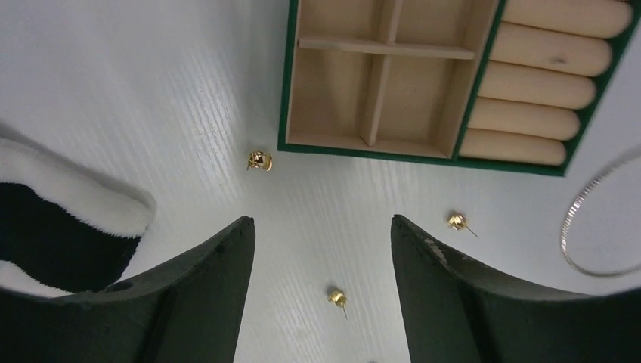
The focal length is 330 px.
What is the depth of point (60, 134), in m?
0.159
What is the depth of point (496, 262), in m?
0.227
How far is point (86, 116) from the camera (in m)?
0.157
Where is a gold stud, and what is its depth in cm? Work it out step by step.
Location: (259, 162)
Edge pixels: (247, 159), (272, 161)
Apparent size = √((272 − 247)² + (161 − 159)²) = 25 px
Actual size ≈ 1.3 cm
Distance = focal length × actual size / apparent size = 330 × 1.3 / 25 = 17.2 cm
